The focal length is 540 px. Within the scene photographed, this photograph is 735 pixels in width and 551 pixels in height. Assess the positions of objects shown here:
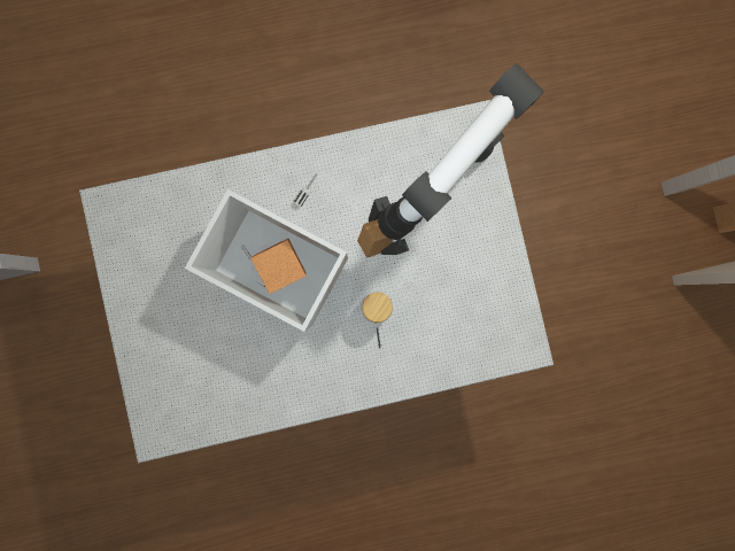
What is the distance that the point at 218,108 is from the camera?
7.031 ft

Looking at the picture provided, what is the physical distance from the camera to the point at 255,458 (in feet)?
6.882

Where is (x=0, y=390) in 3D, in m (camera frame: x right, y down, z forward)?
(-1.407, 0.443, 2.085)

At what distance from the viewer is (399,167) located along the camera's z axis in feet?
4.739

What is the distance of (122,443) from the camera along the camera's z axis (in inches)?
82.22

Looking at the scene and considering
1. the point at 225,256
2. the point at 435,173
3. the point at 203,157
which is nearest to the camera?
the point at 435,173

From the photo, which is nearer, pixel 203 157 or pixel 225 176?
pixel 225 176

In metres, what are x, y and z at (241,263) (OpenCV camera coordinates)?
(-0.329, -0.032, 1.423)

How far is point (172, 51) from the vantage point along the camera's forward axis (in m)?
2.147

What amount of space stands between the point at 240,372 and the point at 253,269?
275 millimetres

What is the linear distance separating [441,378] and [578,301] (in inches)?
38.48

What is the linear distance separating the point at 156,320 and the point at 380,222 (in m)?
0.686

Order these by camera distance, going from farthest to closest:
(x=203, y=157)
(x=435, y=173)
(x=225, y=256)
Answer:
(x=203, y=157), (x=225, y=256), (x=435, y=173)

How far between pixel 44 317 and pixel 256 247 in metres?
1.194

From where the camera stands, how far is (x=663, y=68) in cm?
218.9

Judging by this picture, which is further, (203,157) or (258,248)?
(203,157)

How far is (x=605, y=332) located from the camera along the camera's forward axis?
2.146m

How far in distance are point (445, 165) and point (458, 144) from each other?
0.045m

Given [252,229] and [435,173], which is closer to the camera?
[435,173]

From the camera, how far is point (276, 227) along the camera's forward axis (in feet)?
4.686

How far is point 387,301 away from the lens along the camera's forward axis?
1.317m

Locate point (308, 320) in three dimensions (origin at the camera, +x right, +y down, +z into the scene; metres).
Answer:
(-0.131, 0.101, 1.205)

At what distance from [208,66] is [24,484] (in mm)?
1766
